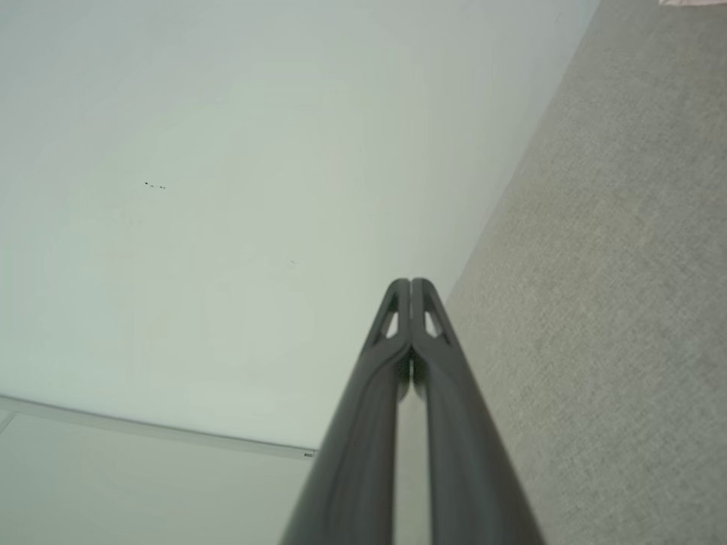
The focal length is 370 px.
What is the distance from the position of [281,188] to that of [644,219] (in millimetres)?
560

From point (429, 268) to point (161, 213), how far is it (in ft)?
1.580

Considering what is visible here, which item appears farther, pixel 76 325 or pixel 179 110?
pixel 76 325

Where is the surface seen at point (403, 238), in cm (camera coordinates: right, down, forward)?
(7.2, -6.3, 67.9)

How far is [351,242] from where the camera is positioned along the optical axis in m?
0.694

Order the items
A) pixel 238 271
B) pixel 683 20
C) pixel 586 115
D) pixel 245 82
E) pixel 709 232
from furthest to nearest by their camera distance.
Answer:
pixel 238 271, pixel 245 82, pixel 586 115, pixel 683 20, pixel 709 232

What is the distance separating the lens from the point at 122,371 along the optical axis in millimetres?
875

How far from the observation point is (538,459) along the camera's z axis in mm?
220

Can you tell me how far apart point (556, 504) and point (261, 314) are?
696 millimetres

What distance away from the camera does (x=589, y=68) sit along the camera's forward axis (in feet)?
0.893

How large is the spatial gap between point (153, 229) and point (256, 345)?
1.061ft

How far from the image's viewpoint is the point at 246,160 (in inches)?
24.52

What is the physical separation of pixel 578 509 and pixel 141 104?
2.284ft

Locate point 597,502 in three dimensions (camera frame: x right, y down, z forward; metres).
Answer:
(0.115, 0.115, 0.171)

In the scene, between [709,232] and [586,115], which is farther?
[586,115]

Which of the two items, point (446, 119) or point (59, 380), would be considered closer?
point (446, 119)

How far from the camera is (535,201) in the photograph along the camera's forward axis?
306 millimetres

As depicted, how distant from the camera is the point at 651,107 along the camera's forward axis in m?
0.191

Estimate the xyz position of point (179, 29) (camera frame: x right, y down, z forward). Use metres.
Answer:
(-0.251, -0.332, 0.522)

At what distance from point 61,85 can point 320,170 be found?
0.369 meters

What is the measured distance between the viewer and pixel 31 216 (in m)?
0.648

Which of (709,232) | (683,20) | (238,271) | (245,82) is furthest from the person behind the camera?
(238,271)

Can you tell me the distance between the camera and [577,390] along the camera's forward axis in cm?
20.0
